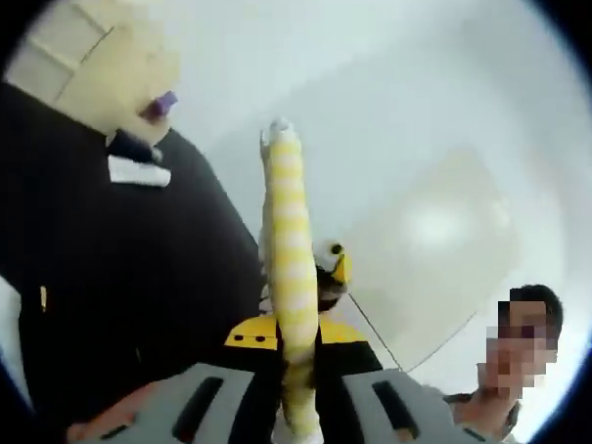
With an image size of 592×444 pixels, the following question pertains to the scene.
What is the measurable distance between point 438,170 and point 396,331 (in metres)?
0.543

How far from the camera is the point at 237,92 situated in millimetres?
509

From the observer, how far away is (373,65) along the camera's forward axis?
0.611 m

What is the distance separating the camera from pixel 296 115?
652 millimetres

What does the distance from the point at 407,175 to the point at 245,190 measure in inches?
21.02

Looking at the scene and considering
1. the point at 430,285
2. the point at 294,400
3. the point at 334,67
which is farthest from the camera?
the point at 334,67

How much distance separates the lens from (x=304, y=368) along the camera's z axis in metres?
0.083

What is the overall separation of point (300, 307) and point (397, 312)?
0.607 m

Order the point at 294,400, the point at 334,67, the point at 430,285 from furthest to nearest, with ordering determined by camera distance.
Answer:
1. the point at 334,67
2. the point at 430,285
3. the point at 294,400

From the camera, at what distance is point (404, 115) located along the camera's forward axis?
592 millimetres

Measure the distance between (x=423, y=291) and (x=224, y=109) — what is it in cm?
84.2

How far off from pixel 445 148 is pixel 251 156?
691 mm

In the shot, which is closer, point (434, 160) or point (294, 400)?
point (294, 400)

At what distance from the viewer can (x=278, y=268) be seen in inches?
3.89

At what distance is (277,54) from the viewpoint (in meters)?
0.444

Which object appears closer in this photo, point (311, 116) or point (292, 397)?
point (292, 397)

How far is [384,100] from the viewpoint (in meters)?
0.605

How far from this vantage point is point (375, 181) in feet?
1.990

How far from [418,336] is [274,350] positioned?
677mm

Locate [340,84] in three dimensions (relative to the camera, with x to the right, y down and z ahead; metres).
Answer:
(0.163, -0.505, 0.630)

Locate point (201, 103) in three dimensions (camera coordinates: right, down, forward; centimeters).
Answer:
(-26.1, -32.9, 46.2)

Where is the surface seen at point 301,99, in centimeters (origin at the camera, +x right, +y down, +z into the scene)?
(2.2, -43.7, 64.7)

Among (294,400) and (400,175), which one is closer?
(294,400)
